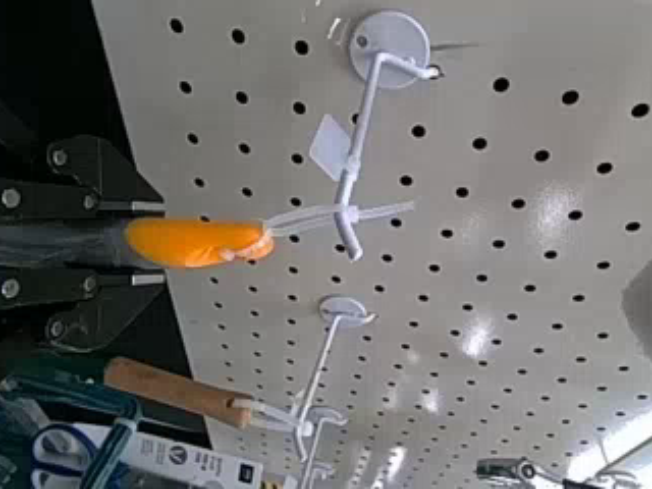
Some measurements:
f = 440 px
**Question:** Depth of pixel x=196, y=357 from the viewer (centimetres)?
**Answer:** 40.4 centimetres

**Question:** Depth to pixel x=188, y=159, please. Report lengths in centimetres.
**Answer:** 24.6 centimetres

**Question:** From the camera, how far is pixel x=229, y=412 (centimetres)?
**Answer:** 25.0 centimetres

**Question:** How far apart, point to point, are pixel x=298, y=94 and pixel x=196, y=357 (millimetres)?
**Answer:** 284 millimetres

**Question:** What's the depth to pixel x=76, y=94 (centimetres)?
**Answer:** 24.5 centimetres

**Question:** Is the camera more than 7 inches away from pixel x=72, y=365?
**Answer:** yes

